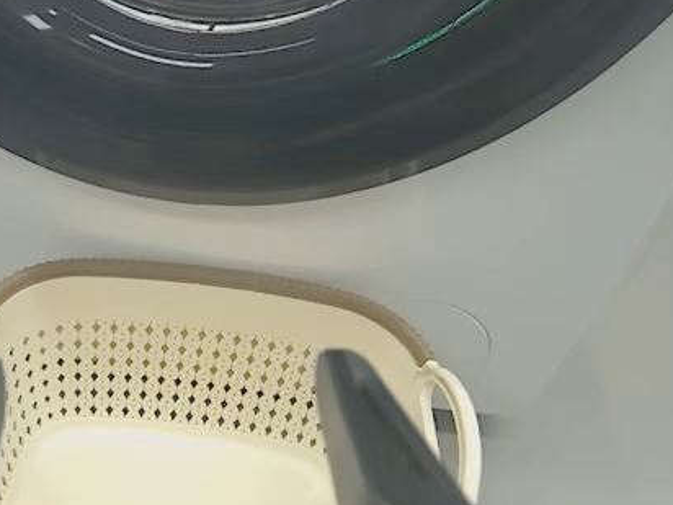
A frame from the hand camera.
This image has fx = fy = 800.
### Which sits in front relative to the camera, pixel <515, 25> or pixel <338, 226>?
pixel <515, 25>

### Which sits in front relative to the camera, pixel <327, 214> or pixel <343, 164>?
pixel <343, 164>

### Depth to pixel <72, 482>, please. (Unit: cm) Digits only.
52.5

